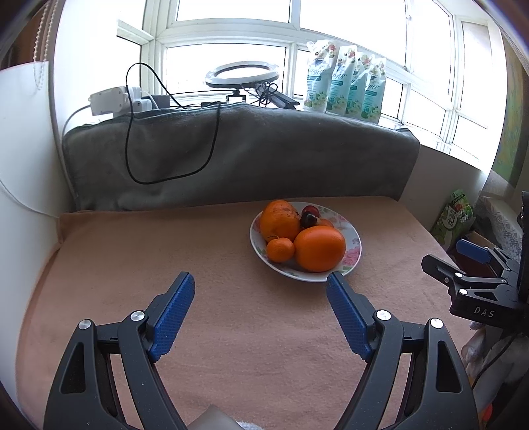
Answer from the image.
Hey, which is nearer the camera, the grey towel-draped backrest or the rougher orange at (279, 219)?
rougher orange

Distance of the floral plate from the lens? [centimetres] Number only.
29.0

Looking at this photo, what's the depth of the pink blanket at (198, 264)? [centimetres] Number only.
28.7

Would you say the small tangerine is wider than 6 centimetres?
No

Along the viewing direction, how far away is the big smooth orange at (319, 248)? [centimetres] Number only.
25.4

